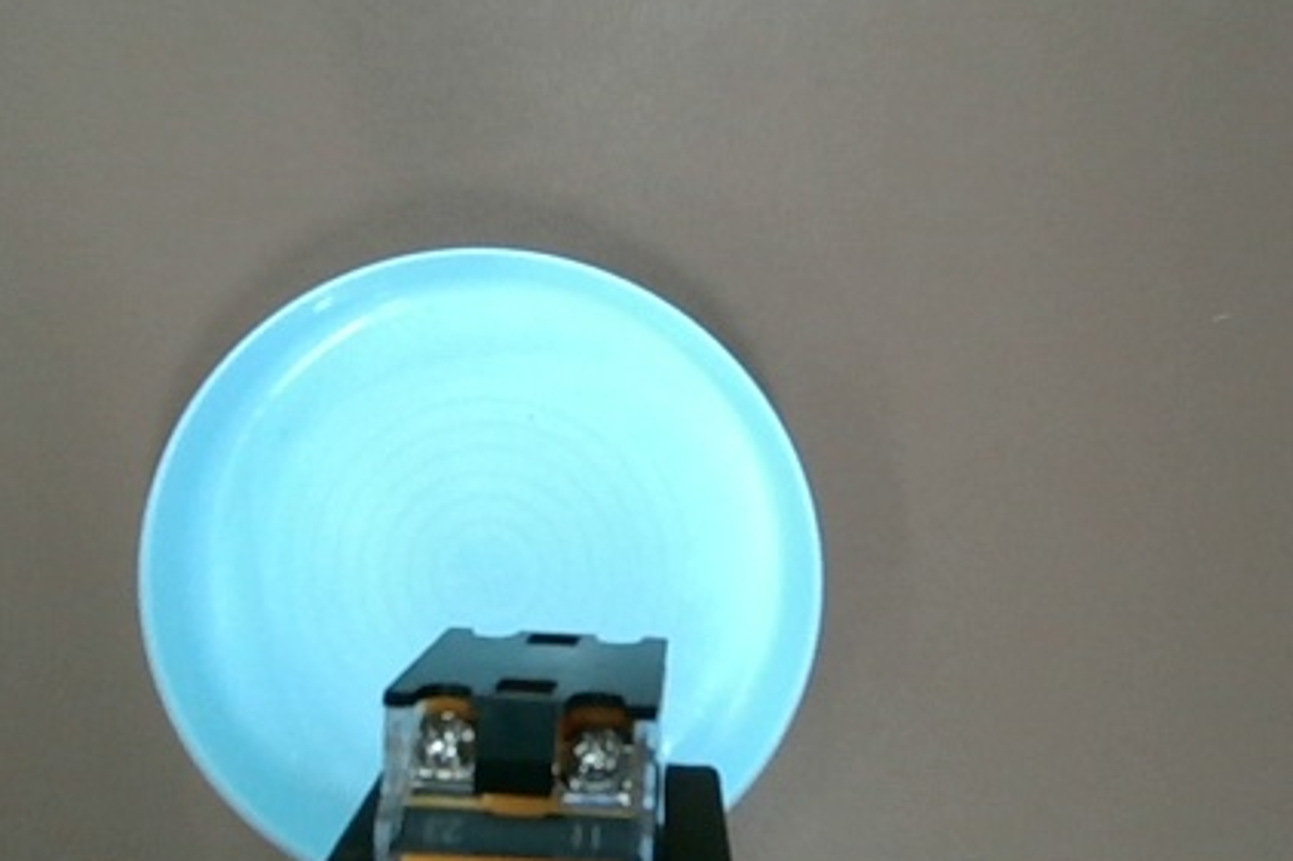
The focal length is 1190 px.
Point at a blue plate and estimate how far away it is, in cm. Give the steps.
Pixel: (494, 442)
Edges: (141, 590), (808, 491)
Span in the image = √((808 − 141)² + (590 − 491)²) = 674 px
Physical span ≈ 18.5 cm
Distance from the camera = focal length × physical span ÷ span in the image = 1190 × 18.5 ÷ 674 = 32.7 cm
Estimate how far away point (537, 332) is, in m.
0.329
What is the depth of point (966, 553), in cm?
35.0
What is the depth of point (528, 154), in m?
0.331
